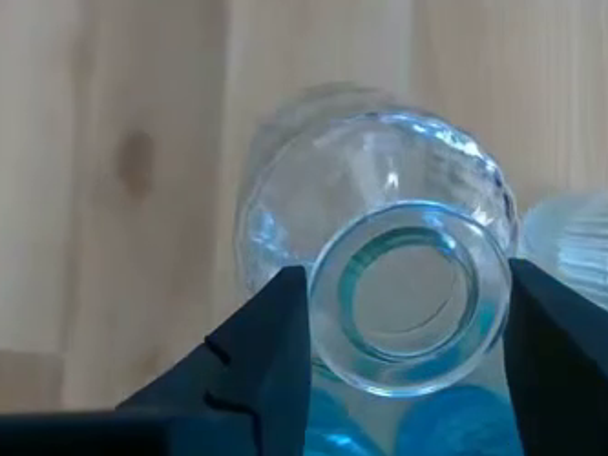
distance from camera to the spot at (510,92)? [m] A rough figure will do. 0.29
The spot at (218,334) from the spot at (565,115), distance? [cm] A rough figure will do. 27
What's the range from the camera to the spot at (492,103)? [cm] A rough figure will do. 29
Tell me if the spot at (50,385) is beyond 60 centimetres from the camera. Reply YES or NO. NO
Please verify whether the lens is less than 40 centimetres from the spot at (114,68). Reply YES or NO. YES
